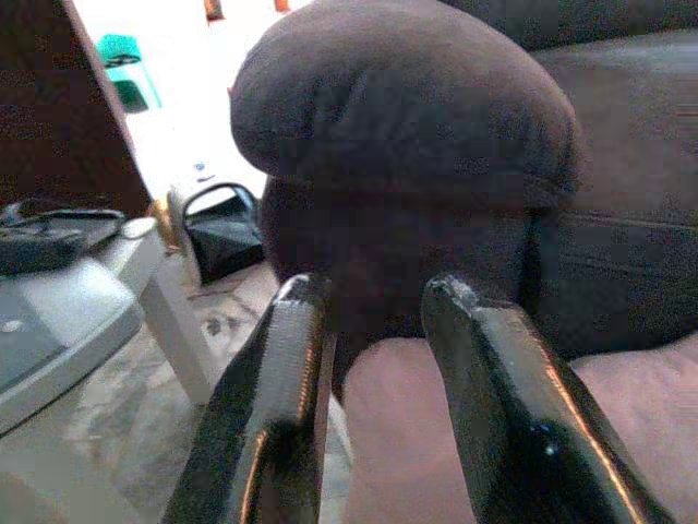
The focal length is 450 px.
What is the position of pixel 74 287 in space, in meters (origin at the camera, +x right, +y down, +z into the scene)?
(-0.265, 0.025, 0.419)

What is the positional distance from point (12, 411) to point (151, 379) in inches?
20.51

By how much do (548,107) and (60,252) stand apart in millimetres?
448

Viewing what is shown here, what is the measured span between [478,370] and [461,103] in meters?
0.243

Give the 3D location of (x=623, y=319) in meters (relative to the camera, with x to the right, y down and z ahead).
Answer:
(0.237, 0.050, 0.385)

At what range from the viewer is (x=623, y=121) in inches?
16.16

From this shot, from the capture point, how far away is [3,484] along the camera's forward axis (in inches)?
14.02

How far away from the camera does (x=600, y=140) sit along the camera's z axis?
39.7cm

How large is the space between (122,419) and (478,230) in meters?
0.723

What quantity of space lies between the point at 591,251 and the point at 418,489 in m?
0.243

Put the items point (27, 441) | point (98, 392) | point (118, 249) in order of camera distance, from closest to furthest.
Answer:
point (27, 441) → point (118, 249) → point (98, 392)

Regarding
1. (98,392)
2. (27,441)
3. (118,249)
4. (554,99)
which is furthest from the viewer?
(98,392)

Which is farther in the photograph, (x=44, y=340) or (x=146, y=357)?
(x=146, y=357)

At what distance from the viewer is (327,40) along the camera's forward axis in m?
0.282

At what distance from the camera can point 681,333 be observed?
39.3 centimetres

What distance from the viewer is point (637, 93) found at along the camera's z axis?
0.441m

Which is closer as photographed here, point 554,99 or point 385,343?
point 554,99

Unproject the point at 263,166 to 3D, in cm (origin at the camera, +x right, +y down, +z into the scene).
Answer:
(-6.2, -6.6, 30.7)

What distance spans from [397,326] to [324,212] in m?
0.144

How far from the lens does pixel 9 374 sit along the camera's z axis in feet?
1.107

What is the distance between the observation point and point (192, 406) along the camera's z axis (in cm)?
77.6

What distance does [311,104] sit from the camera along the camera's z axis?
276 mm

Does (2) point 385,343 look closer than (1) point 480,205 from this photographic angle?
No
